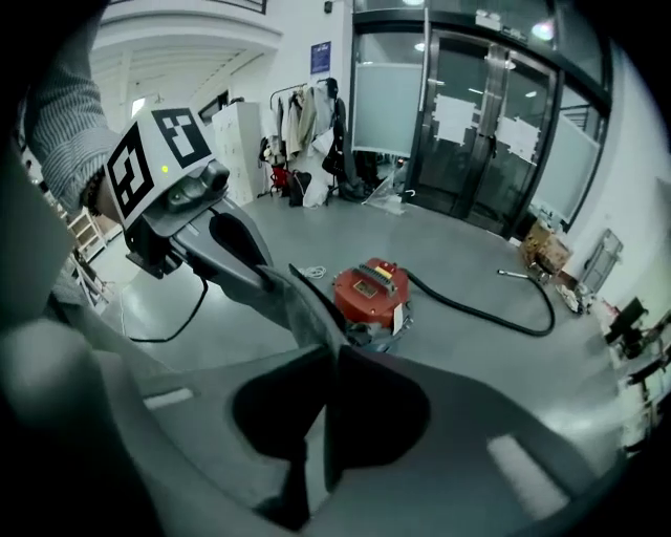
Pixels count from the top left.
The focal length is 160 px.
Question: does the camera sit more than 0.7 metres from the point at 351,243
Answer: yes

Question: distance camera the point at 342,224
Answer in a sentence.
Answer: Along the camera's viewing axis, the point at 342,224 is 1.61 metres out.

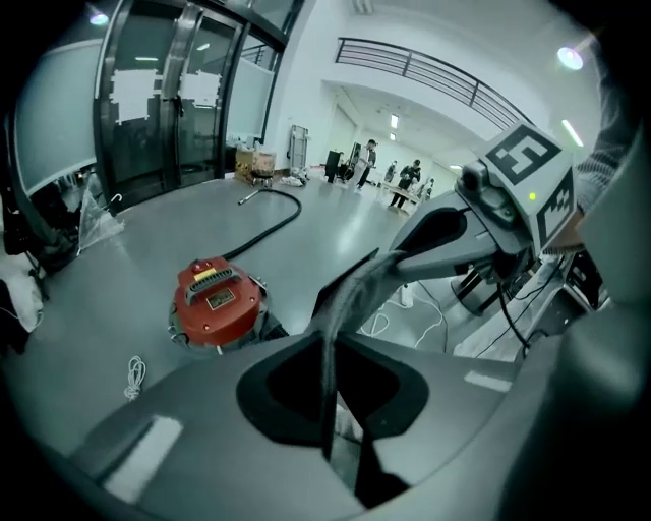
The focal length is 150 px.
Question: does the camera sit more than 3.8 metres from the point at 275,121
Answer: no

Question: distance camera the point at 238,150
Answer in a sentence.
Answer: Along the camera's viewing axis, the point at 238,150 is 2.03 metres out.

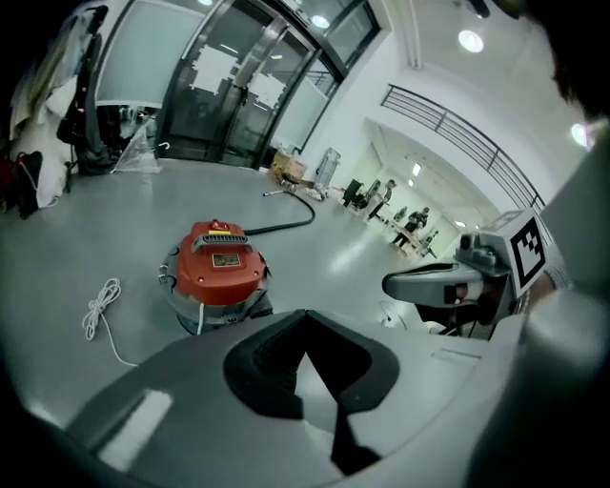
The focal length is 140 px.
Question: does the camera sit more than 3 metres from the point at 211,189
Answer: no

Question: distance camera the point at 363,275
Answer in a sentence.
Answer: Along the camera's viewing axis, the point at 363,275 is 1.45 metres out.

